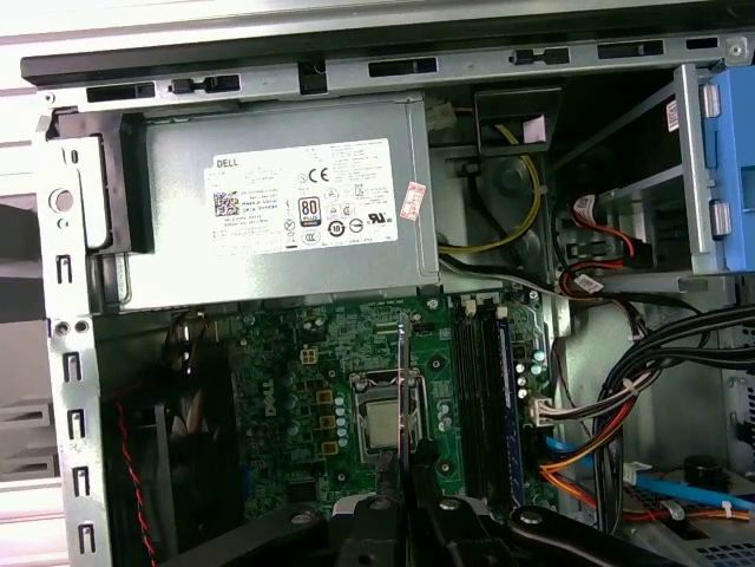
Q1. Actual length of the grey power supply, please.
A1. Approx. 11.5 centimeters.

Q2. How far does the camera sit from the grey power supply?
A2. Approx. 19.3 centimeters.

Q3. What's the grey power supply's width?
A3. Approx. 8.0 centimeters.

